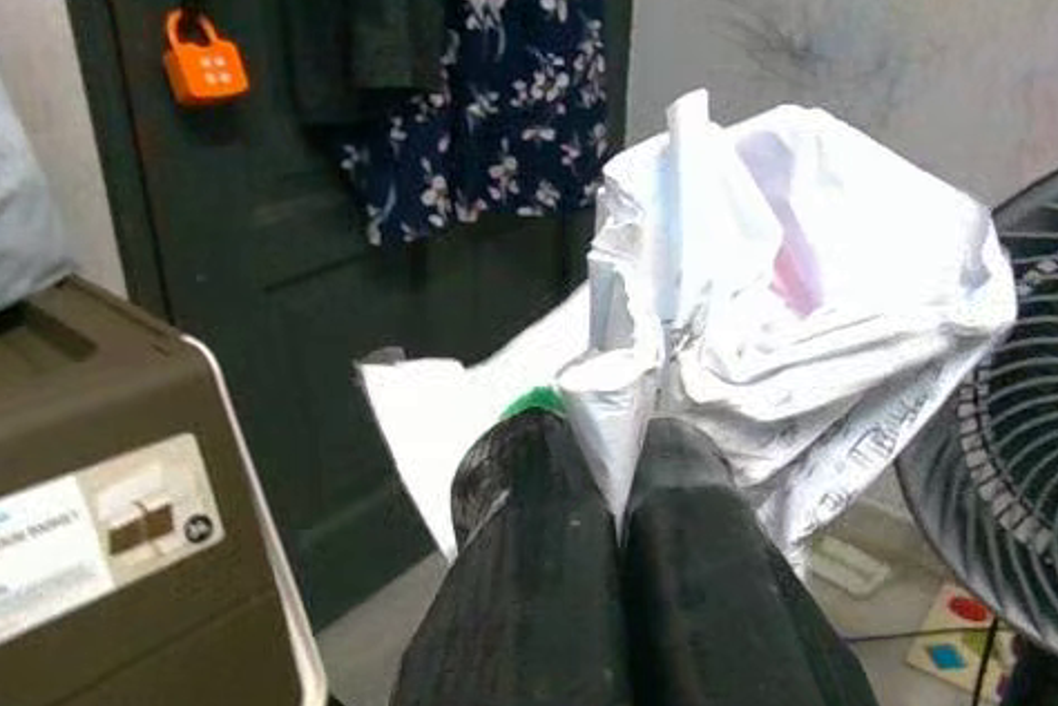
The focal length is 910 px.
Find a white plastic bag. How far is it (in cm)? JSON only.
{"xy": [797, 289], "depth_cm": 11.1}
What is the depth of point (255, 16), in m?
0.873
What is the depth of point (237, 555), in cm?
39.9
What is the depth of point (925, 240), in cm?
11.4
